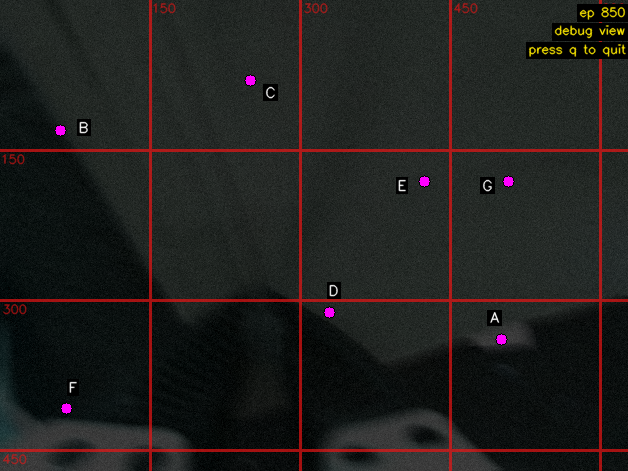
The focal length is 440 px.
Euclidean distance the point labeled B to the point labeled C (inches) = 2.3
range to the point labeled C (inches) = 5.1
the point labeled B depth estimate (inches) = 5.2
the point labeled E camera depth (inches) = 5.6
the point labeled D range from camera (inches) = 5.8
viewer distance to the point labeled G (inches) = 5.7
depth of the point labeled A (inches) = 6.4
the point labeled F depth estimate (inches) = 6.4
